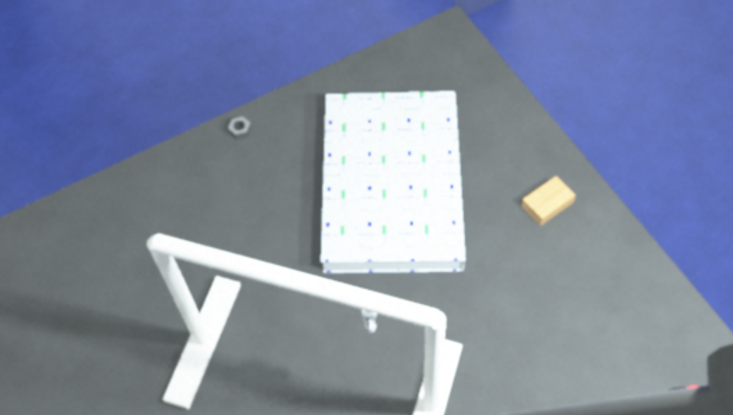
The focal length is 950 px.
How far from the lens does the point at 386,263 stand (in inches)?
44.77

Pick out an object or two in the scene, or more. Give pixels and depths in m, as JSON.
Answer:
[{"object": "book", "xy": [392, 183], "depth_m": 1.182}, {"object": "block", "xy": [547, 200], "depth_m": 1.174}]

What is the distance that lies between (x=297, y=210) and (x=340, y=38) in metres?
1.334

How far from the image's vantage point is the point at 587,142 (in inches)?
89.28

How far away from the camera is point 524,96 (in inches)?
50.28

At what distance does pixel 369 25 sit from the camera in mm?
2476

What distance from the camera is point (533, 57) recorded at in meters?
2.402

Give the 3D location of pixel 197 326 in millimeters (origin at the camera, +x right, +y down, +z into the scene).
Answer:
(-188, 133, 1059)

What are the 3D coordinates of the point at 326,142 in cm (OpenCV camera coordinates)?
(-5.1, -8.4, 121.7)

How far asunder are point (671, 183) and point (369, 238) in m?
1.270

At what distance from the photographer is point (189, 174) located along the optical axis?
1.234m

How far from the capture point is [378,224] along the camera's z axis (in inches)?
45.42

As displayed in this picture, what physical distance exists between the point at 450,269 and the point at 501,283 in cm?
6.3

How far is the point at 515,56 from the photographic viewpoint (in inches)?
94.74
